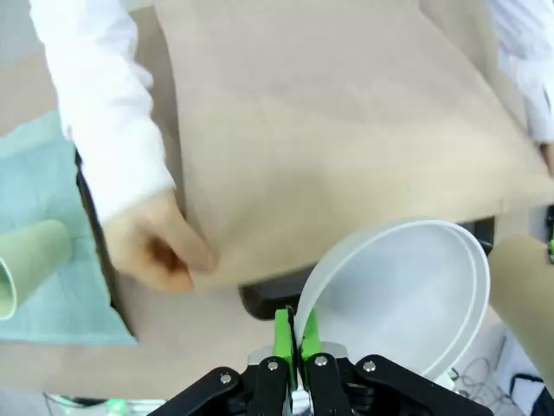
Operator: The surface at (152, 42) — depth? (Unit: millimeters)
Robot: Around 328mm.
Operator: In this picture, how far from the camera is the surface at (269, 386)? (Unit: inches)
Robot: About 3.5in from the camera.
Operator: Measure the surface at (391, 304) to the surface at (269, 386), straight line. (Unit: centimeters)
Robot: It comes to 10.2cm.
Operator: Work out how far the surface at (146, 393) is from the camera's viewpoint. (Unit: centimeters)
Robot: 43.5cm or so.
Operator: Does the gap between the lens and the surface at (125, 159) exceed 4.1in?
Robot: Yes.
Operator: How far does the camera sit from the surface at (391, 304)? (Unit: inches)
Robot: It's roughly 6.5in from the lens.
